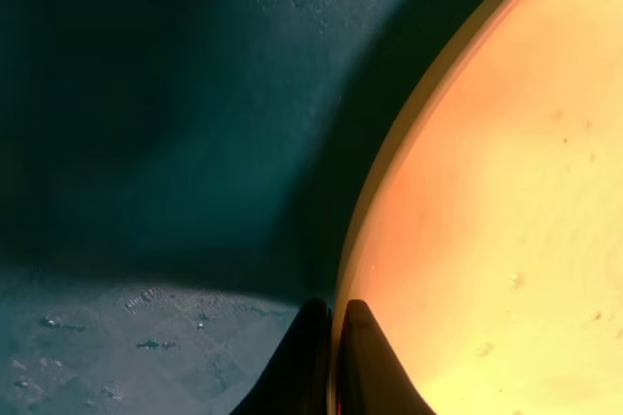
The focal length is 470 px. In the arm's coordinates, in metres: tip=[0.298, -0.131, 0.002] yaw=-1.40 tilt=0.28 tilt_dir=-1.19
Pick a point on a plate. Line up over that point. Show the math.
Plate: at (564, 185)
Going straight down, the gripper lands at: (321, 300)
Offset right in the picture ≈ 0.056 m
Offset up in the picture ≈ 0.021 m
Picture right, in the arm's axes = (cos(yaw), sin(yaw)) = (cos(-1.40), sin(-1.40)) = (0.170, -0.985)
Picture up, in the arm's axes = (-sin(yaw), cos(yaw)) = (0.985, 0.170)
Move = offset right × picture right + offset up × picture up = 0.056 × (0.170, -0.985) + 0.021 × (0.985, 0.170) = (0.030, -0.052) m
Target = tip + move = (0.298, -0.131) + (0.030, -0.052) = (0.328, -0.183) m
Distance to move = √(0.030² + (-0.052)²) = 0.060 m
Lined up before the move (within 0.02 m)? 0.060 ≥ 0.02, so no
